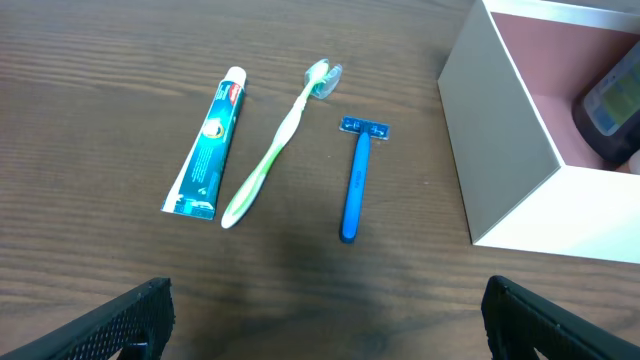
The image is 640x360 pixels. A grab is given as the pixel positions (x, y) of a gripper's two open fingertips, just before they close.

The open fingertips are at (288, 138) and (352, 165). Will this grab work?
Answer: No

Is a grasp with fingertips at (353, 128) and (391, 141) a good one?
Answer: No

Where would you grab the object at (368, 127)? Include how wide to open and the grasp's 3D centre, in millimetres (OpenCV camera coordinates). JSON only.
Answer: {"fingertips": [[336, 168], [379, 183]], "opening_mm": 35, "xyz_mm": [28, -4, 255]}

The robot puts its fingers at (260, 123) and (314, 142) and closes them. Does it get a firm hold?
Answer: Yes

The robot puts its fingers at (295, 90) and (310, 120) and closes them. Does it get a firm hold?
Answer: No

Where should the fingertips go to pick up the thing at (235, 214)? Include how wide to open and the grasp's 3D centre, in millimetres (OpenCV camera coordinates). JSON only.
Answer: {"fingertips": [[267, 128], [303, 143]], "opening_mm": 34, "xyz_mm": [-31, -37, 272]}

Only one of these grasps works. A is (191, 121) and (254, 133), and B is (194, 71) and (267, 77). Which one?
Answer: A

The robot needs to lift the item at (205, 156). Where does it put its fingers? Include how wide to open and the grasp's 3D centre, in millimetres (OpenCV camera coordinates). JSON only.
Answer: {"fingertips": [[190, 134], [246, 139]], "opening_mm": 44, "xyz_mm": [-83, -35, 261]}

